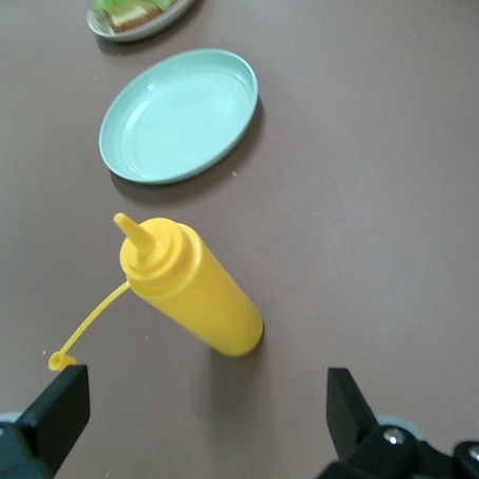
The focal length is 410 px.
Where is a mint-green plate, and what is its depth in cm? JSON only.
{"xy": [186, 110], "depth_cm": 48.7}
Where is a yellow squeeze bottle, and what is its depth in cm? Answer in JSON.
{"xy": [171, 269], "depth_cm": 20.8}
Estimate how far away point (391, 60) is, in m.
0.431
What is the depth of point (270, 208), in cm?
38.6
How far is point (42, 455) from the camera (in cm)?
11.4
